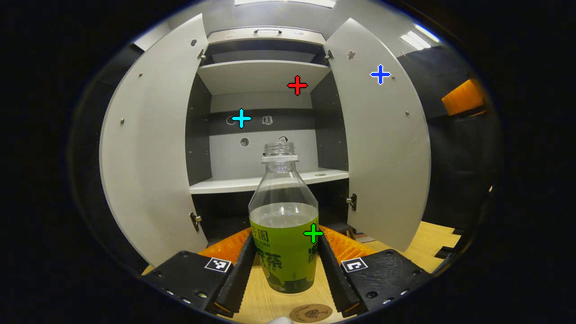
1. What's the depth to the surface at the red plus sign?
57.1 cm.
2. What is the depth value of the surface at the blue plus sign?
21.1 cm.
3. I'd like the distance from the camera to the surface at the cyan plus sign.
57.2 cm.
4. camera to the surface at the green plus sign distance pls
10.3 cm.
